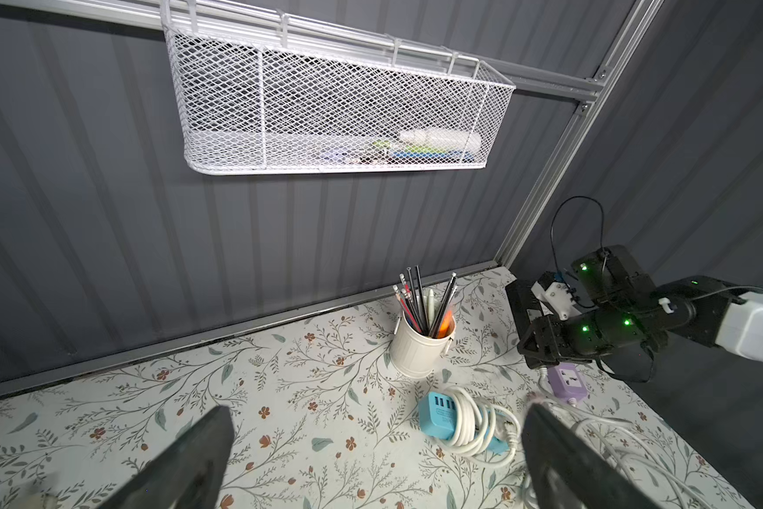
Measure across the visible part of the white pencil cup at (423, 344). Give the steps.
True size ≈ 9.6 cm
Edges: (395, 334), (446, 352)
Size in the image = √((446 - 395)² + (352 - 334)²) = 54 px
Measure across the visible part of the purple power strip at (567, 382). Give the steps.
True size ≈ 6.4 cm
Edges: (552, 389), (581, 377)
Size in the image = √((581 - 552)² + (389 - 377)²) = 31 px
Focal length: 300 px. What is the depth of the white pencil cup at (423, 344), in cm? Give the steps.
Distance from the camera = focal length · true size / size in the image = 300 · 9.6 / 54 = 53.3 cm
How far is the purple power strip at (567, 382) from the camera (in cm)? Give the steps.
Distance from the camera = focal length · true size / size in the image = 300 · 6.4 / 31 = 61.9 cm
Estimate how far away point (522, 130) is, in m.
0.623
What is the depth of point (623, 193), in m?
0.632
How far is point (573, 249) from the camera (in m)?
0.737
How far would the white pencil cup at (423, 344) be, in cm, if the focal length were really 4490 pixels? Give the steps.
Distance from the camera = focal length · true size / size in the image = 4490 · 9.6 / 54 = 798.2 cm
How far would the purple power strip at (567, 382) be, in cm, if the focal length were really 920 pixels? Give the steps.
Distance from the camera = focal length · true size / size in the image = 920 · 6.4 / 31 = 189.9 cm
